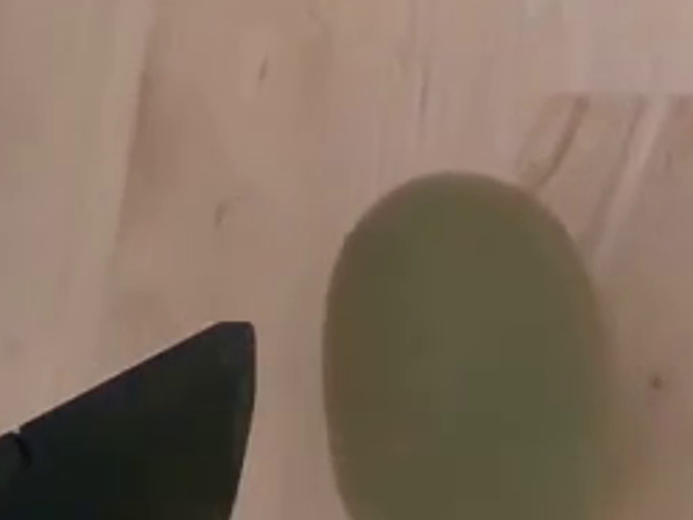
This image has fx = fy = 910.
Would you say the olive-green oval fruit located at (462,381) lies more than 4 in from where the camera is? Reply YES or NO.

YES

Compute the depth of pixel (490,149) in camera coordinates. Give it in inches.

8

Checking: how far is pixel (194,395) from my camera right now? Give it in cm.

9

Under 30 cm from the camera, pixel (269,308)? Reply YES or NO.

YES

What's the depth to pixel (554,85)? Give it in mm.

194

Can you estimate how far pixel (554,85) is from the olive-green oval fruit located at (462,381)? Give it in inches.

3

